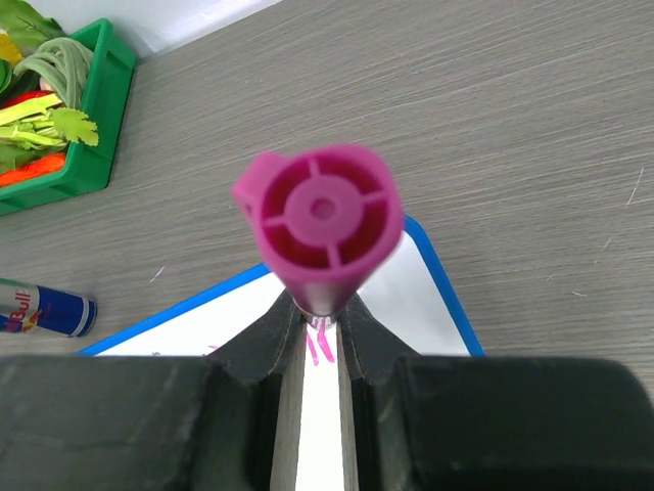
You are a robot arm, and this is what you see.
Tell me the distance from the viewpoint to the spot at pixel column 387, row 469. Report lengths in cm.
5.1
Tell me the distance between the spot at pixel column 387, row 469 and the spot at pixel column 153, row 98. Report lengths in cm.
58.5
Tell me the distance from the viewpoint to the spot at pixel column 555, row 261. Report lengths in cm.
26.9
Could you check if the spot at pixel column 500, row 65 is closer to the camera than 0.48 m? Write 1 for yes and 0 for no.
1
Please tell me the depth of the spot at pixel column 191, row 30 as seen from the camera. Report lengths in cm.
55.7
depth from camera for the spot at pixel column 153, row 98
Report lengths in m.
0.533
